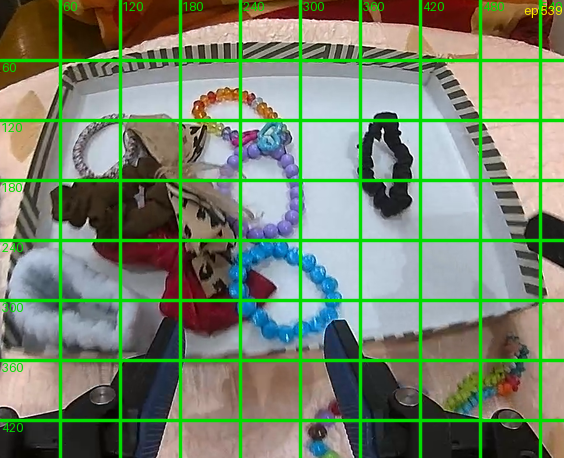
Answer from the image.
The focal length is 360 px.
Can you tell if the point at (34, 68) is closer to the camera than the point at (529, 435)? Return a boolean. false
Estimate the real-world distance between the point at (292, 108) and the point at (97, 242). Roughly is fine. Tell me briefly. The distance of the point at (292, 108) from the point at (97, 242) is about 176mm.
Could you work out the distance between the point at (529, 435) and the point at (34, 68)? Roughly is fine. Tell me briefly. The estimated distance from the point at (34, 68) to the point at (529, 435) is 464mm.
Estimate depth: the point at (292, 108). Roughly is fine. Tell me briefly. The point at (292, 108) is at a depth of 272mm.
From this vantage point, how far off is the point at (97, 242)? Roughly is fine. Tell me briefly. The depth of the point at (97, 242) is 184mm.
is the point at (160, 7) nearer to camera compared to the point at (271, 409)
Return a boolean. false
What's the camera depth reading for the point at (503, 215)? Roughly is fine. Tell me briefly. In this image, the depth of the point at (503, 215) is roughly 226mm.
